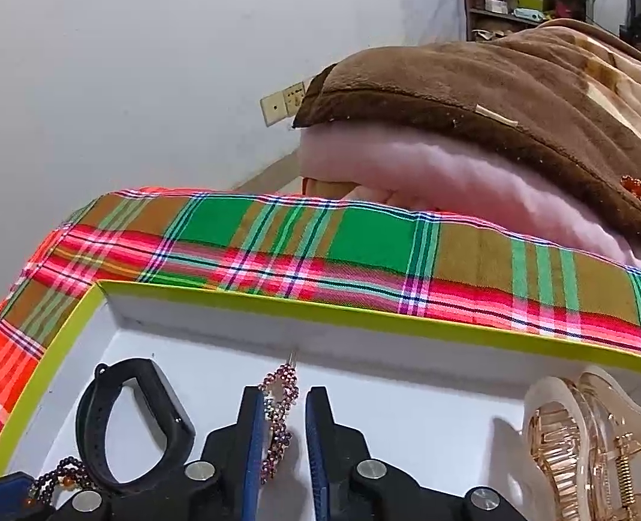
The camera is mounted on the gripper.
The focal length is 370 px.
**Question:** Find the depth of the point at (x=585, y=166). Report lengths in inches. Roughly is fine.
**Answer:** 10in

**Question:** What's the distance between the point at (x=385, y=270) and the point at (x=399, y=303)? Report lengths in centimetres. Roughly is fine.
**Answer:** 2cm

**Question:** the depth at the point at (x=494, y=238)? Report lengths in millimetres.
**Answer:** 196mm

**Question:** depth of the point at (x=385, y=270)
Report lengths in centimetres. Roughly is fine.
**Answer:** 19cm

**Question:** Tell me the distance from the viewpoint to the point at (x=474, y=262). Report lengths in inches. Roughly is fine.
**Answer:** 7in

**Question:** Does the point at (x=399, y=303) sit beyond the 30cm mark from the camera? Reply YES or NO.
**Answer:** NO

